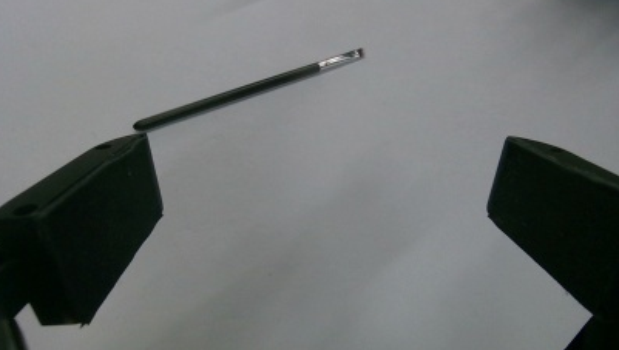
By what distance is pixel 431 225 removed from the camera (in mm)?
168

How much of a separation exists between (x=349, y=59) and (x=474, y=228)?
0.423 ft

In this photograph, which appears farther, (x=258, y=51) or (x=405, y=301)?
(x=258, y=51)

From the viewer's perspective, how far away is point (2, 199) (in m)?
0.156

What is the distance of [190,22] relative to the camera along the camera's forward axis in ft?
0.742

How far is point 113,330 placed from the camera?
0.436 feet

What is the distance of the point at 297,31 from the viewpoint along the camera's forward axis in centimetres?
23.0

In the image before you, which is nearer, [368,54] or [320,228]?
[320,228]

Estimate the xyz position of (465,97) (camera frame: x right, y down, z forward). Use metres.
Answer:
(0.099, -0.049, 0.213)

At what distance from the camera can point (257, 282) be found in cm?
14.7

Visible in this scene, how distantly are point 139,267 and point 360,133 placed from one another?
13.1 cm

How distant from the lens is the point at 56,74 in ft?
0.641

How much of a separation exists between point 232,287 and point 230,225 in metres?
0.029

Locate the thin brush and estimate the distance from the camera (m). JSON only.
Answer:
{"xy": [249, 88], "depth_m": 0.201}

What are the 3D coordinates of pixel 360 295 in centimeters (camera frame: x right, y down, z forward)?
(2.3, 5.4, 14.9)

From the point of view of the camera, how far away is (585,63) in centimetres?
23.7

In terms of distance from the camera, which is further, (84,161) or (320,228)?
(320,228)

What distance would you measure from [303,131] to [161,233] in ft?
0.298
